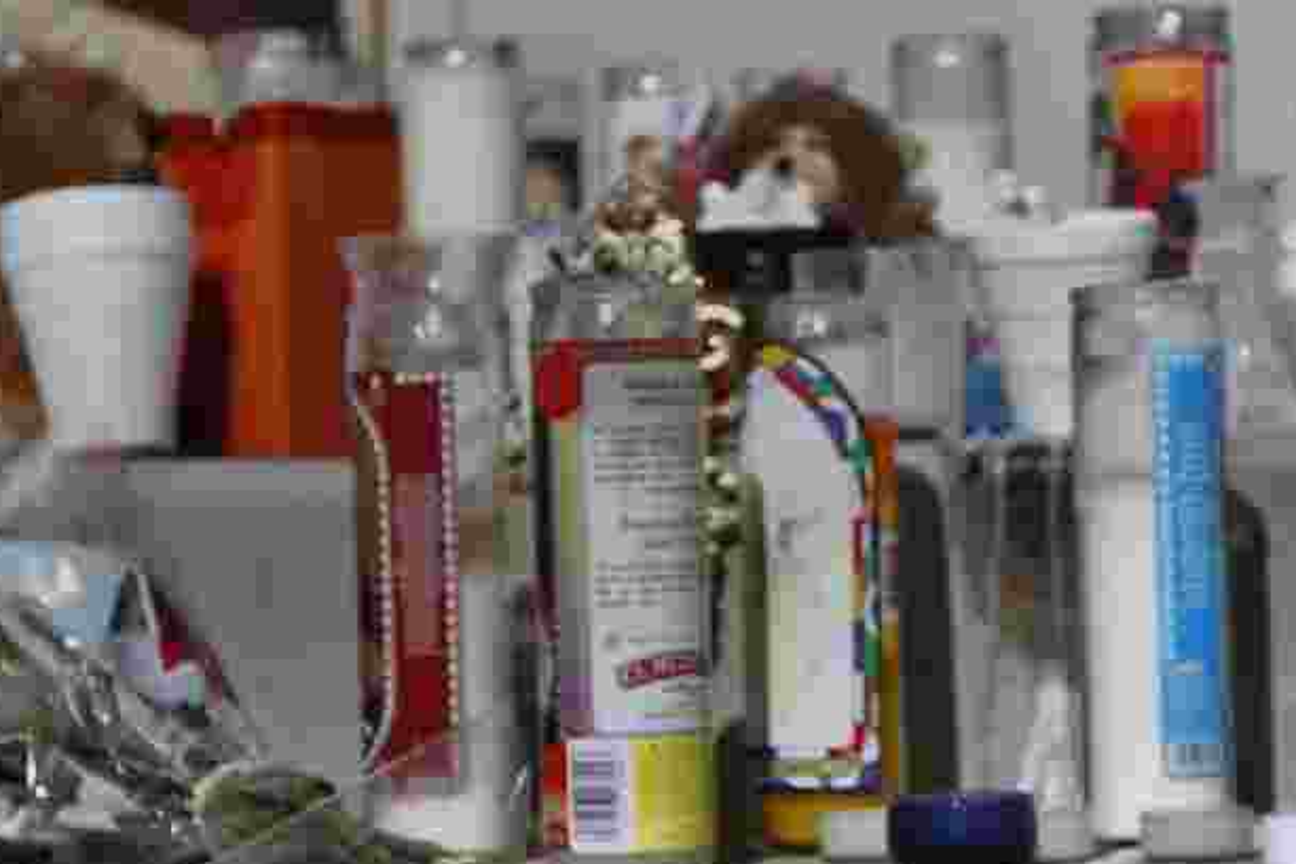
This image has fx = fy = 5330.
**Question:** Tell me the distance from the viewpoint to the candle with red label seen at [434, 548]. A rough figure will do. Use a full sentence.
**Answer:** The distance from the camera to the candle with red label seen at [434, 548] is 1.9 m.

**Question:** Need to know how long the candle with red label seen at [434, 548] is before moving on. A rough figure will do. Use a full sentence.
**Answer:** Taking its longest dimension, the candle with red label seen at [434, 548] measures about 0.2 m.

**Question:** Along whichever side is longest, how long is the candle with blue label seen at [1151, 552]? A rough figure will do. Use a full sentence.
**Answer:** From one end to the other, the candle with blue label seen at [1151, 552] is roughly 0.2 m.

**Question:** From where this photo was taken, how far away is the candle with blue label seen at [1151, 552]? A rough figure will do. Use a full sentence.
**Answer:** As far as I can tell, the candle with blue label seen at [1151, 552] is 1.9 m from the camera.

